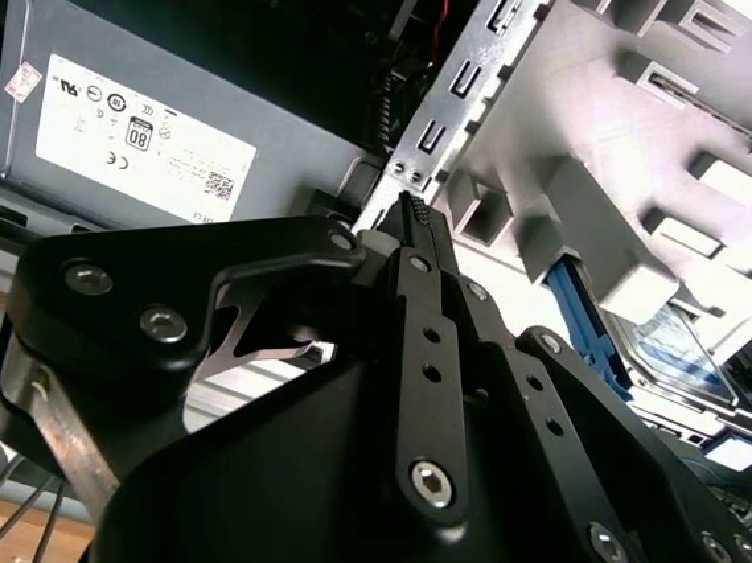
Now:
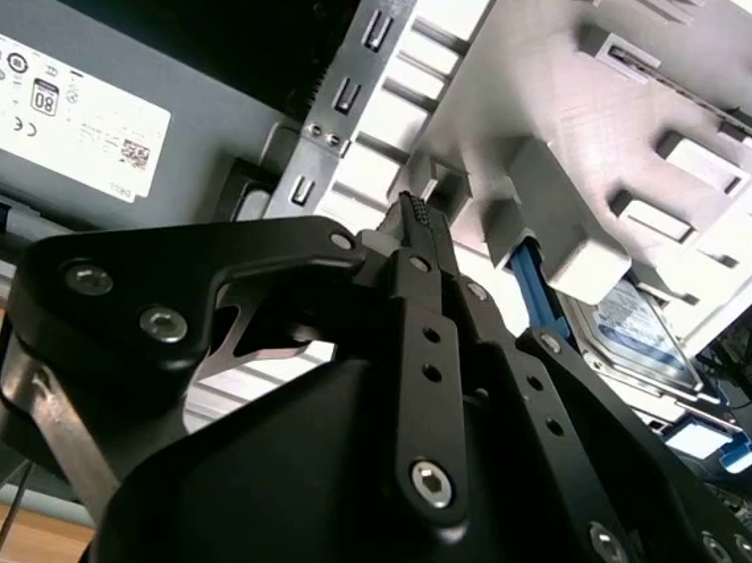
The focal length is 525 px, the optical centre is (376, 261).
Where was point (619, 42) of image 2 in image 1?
[659, 70]
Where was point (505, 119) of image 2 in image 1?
[543, 140]
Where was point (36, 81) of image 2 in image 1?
[132, 119]
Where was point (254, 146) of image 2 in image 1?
[333, 178]
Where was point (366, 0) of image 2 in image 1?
[456, 52]
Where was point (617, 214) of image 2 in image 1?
[650, 231]
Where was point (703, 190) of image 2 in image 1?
[734, 209]
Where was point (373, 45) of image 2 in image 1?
[458, 91]
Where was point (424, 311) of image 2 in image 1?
on the gripper
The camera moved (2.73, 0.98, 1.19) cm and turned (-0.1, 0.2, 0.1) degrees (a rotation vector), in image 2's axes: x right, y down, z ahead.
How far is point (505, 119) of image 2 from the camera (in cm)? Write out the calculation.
In image 1: (543, 140)
Lens distortion: small
Corrected for the turn = (543, 140) rotated by (0.1, -0.2, -0.1) degrees = (541, 139)
Shift in x = 541 - 505 = 36 px
Pixels from centre = 541 - 376 = 165 px
Depth = (focal length * move right - pixels from centre * move ahead) / shift = (525 * 2.73 - 165 * 1.19) / 36 = (1433.25 - 196.35) / 36 = 1236.9 / 36 = 34.4 cm
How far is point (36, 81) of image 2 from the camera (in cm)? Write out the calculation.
In image 1: (132, 119)
Lens distortion: small
Corrected for the turn = (132, 119) rotated by (0.1, -0.2, -0.1) degrees = (129, 118)
Shift in x = 129 - 36 = 93 px
Pixels from centre = 129 - 376 = -247 px
Depth = (focal length * move right - pixels from centre * move ahead) / shift = (525 * 2.73 - (-247) * 1.19) / 93 = (1433.25 - (-293.93)) / 93 = 1727.18 / 93 = 18.6 cm
